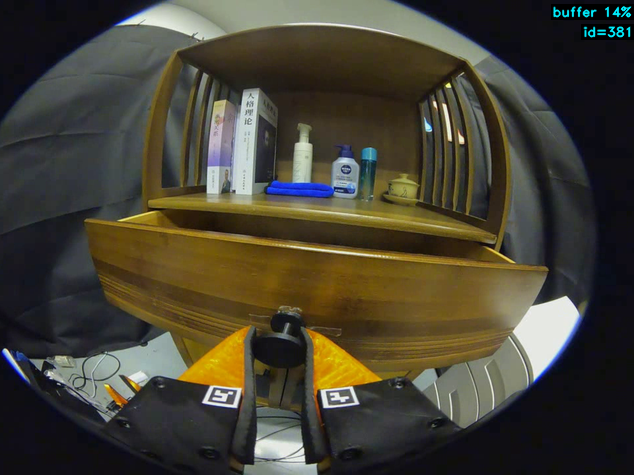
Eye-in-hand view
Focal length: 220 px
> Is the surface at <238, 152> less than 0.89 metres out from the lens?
yep
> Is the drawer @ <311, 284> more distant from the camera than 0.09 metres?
yep
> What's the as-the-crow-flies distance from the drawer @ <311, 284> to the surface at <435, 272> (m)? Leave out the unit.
0.087
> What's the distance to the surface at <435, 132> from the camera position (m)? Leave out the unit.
0.413
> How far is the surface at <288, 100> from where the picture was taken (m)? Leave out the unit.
0.513
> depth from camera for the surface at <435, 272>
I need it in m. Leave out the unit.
0.131
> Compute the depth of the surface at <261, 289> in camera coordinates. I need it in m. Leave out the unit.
0.146
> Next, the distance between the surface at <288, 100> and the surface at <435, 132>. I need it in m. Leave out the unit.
0.416
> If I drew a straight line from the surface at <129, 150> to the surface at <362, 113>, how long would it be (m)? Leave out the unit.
0.869
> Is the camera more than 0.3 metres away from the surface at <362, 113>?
yep
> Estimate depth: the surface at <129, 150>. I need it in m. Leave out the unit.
0.544
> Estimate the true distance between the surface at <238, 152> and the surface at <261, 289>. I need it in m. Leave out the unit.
0.345
